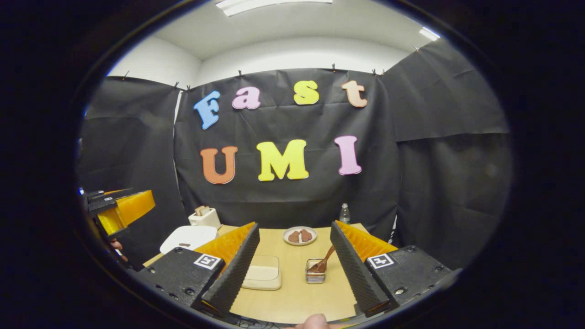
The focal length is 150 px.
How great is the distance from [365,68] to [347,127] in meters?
0.909

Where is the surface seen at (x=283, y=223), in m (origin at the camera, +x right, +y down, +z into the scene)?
(-0.073, 0.448, 0.966)

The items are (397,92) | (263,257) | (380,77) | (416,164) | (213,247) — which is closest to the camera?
(213,247)

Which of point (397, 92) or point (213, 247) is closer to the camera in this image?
point (213, 247)

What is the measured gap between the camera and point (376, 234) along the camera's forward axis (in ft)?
3.058

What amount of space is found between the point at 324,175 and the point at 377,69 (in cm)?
144.2

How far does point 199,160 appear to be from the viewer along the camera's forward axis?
3.035 ft

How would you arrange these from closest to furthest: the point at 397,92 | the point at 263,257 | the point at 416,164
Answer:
the point at 263,257, the point at 416,164, the point at 397,92

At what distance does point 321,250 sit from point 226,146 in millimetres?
965

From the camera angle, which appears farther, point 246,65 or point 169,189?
point 246,65

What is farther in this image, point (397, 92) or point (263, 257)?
point (397, 92)

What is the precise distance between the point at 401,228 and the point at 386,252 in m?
1.183

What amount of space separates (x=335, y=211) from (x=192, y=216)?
3.141 ft

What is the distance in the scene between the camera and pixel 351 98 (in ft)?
3.340

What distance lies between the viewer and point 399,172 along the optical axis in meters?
0.933

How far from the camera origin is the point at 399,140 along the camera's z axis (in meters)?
0.921

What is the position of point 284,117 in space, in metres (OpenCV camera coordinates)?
(-0.069, -0.418, 1.025)

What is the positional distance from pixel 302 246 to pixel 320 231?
0.189m

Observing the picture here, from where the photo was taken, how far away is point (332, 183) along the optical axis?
0.967m

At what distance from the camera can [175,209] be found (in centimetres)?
78.8

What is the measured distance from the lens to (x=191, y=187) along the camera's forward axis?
2.907 ft

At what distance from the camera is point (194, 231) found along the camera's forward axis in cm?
48.5

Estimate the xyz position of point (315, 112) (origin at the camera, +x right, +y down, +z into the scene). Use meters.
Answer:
(0.163, -0.466, 1.019)
